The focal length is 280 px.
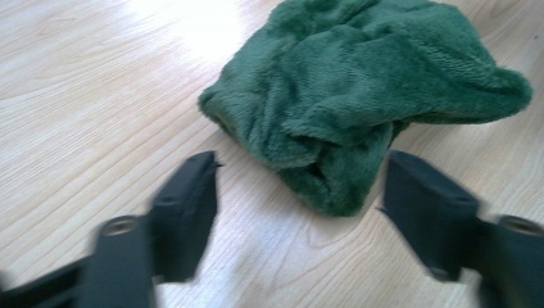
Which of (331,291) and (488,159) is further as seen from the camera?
(488,159)

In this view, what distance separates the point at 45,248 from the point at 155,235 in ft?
0.413

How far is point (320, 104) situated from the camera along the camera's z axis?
4.96 inches

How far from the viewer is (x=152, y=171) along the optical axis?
0.171 meters

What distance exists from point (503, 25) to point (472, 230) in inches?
10.29

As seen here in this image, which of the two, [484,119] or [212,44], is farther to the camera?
[212,44]

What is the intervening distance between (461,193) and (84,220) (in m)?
0.179

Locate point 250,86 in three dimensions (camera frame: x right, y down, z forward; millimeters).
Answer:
(-10, -33, 137)

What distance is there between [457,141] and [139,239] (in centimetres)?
19.1

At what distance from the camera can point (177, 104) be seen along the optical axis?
0.198 m

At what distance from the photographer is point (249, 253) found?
147 millimetres

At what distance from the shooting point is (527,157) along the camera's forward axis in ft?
0.565

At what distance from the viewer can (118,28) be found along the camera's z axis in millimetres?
242

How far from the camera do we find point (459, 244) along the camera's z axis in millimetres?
68

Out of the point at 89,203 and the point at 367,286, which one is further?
the point at 89,203

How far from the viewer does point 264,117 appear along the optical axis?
13.1 cm

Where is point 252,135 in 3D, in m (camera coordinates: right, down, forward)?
(-0.010, -0.009, 0.133)

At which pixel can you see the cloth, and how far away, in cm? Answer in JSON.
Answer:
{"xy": [332, 186], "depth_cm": 13.8}
